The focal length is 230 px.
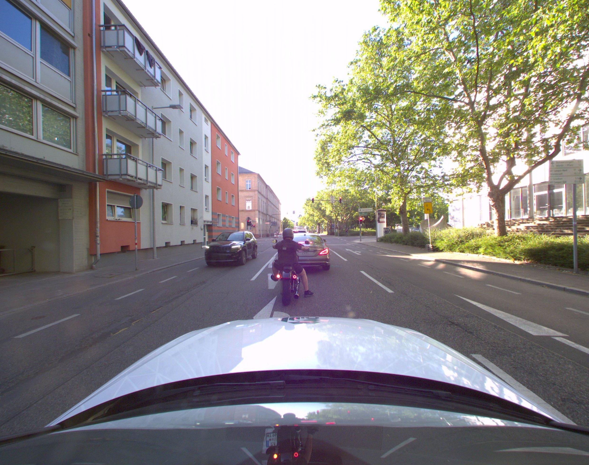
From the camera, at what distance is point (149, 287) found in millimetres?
6937

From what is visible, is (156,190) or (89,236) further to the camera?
(156,190)

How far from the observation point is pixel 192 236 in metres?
18.3

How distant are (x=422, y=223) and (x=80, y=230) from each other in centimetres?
2054

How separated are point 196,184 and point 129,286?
13686 millimetres

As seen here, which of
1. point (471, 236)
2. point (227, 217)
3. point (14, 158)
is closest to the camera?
point (14, 158)

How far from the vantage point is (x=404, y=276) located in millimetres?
7490

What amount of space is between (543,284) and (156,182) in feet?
51.3

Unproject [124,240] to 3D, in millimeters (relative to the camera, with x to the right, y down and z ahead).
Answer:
(-8215, 361, 11226)

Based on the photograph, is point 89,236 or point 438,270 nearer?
point 438,270

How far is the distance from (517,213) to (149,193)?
34.3 m

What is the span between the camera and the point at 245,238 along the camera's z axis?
12874 mm

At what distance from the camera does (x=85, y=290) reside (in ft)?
22.3

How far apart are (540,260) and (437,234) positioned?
22.0ft

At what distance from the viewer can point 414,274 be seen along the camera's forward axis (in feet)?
25.5

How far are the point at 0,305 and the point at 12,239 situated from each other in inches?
235

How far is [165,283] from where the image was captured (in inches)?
290

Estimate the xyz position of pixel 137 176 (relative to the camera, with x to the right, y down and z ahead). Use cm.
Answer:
(-719, -253, 1063)

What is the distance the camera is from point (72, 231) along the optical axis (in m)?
9.01

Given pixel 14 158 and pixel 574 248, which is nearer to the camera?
pixel 14 158

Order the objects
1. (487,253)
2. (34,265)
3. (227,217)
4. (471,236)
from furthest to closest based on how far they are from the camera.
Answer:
(227,217)
(471,236)
(487,253)
(34,265)

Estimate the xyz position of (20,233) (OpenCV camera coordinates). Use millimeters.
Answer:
(-10791, 22, 9200)

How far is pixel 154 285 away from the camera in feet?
23.2
